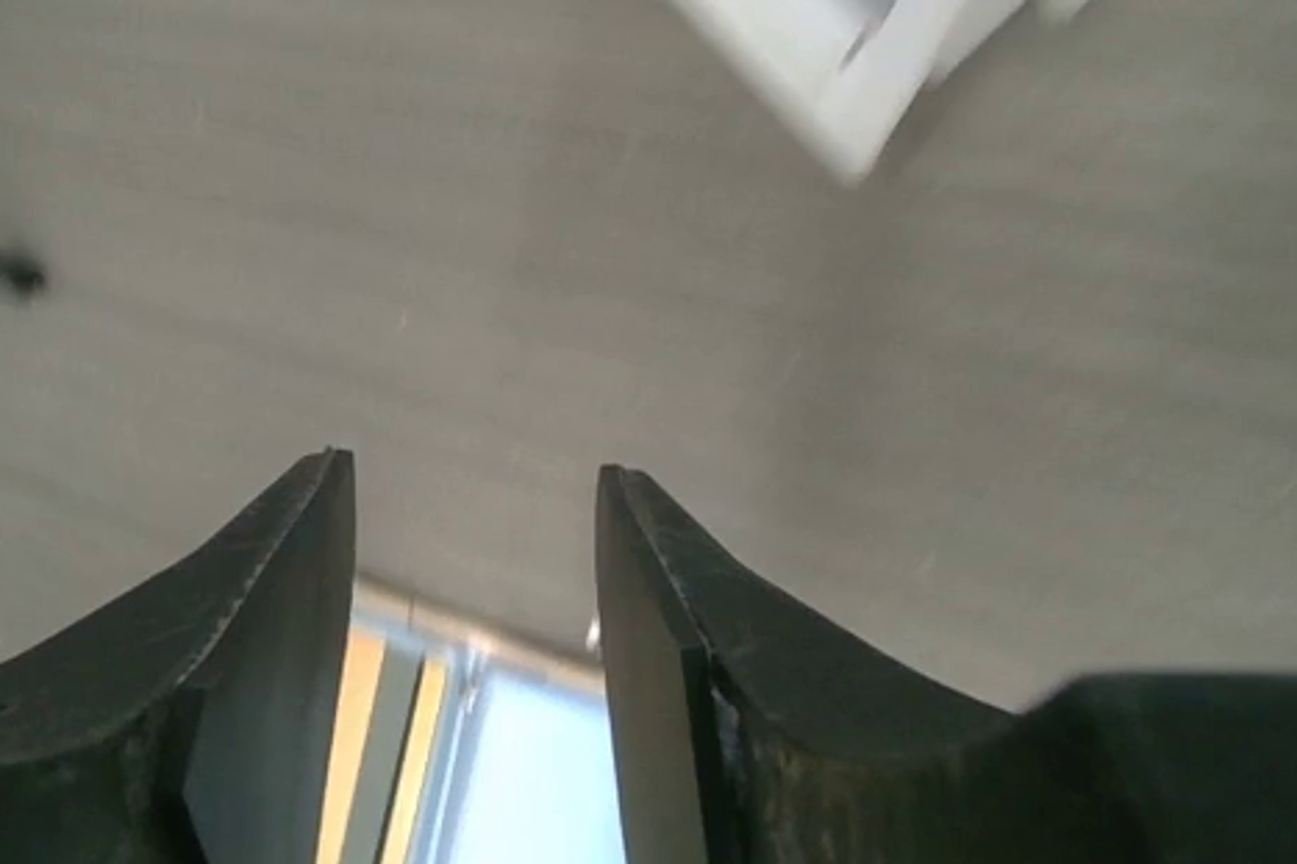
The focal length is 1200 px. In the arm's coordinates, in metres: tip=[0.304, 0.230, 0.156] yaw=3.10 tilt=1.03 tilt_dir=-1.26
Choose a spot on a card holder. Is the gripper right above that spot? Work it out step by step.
Card holder: at (484, 795)
Spot straight below the gripper: (788, 461)
Error right in the picture ~ -0.077 m
Error up in the picture ~ -0.086 m
Picture right, in the arm's axes = (cos(yaw), sin(yaw)) = (cos(3.10), sin(3.10)) = (-0.999, 0.042)
Picture up, in the arm's axes = (-sin(yaw), cos(yaw)) = (-0.042, -0.999)
Move = error right * picture right + error up * picture up = -0.077 * (-0.999, 0.042) + (-0.086) * (-0.042, -0.999) = (0.081, 0.083) m
Goal = tip + move = (0.304, 0.230) + (0.081, 0.083) = (0.385, 0.313) m
Length of the move = sqrt(0.081**2 + 0.083**2) = 0.116 m
Lined up (within 0.02 m)? 0.116 >= 0.02, so no
